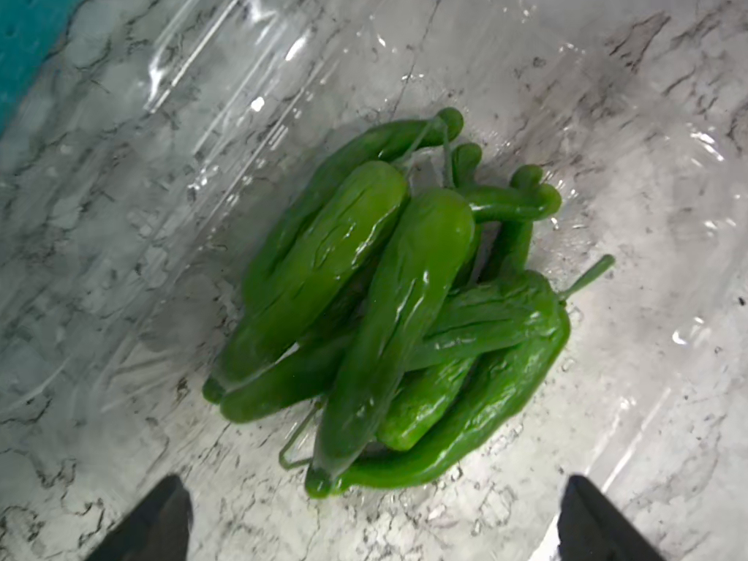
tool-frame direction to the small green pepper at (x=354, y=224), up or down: up
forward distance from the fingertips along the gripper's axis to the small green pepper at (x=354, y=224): 0.063 m
